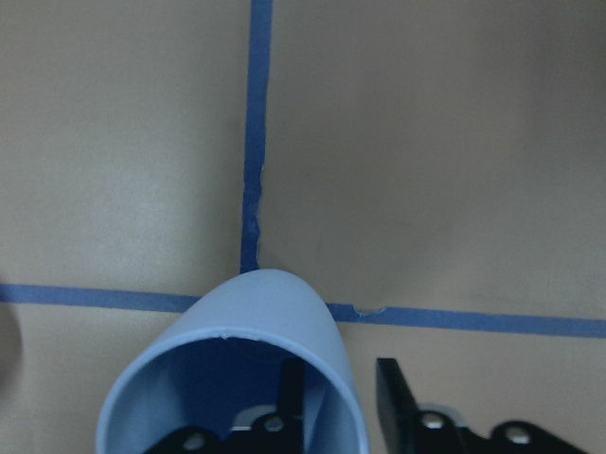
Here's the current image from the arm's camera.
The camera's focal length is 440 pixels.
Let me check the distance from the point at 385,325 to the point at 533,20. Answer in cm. 16.8
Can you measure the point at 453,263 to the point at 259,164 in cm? 11.4
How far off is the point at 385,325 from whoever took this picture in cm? 23.8
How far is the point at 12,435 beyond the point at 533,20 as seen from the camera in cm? 4.5
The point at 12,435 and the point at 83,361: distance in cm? 6.6
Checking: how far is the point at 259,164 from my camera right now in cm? 22.4
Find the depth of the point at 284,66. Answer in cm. 21.6
